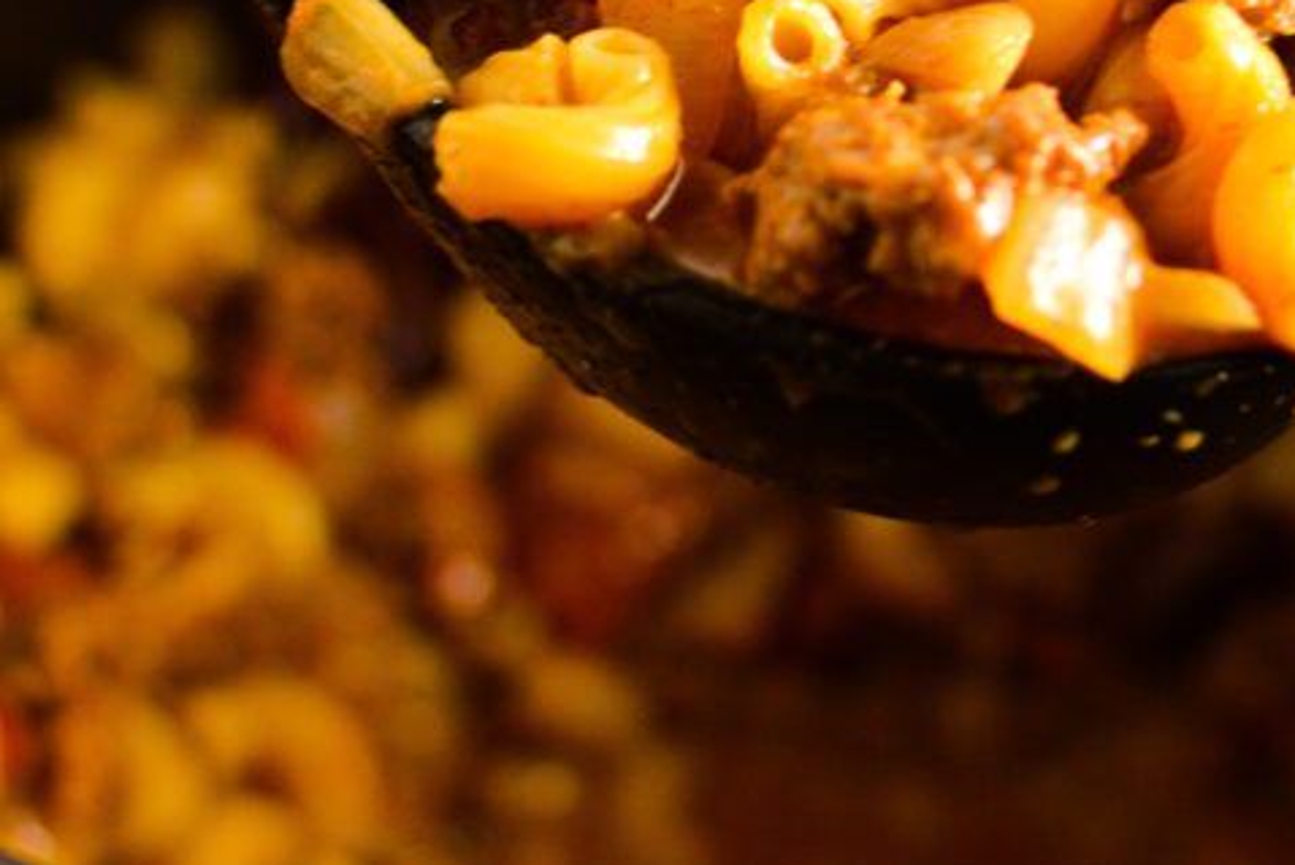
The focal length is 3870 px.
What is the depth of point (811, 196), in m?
0.245
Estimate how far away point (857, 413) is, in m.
0.254
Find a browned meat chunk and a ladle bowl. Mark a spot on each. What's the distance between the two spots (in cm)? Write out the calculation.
Browned meat chunk: pixel (914, 188), depth ≈ 24.2 cm
Ladle bowl: pixel (670, 310), depth ≈ 25.3 cm
Gap in the image plane ≈ 1.8 cm
Depth gap = 25.3 - 24.2 = 1.1 cm
Total distance = sqrt(gap in the image plane^2 + depth gap^2) = sqrt(1.8^2 + 1.1^2) = 2.1 cm
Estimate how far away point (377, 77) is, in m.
0.262
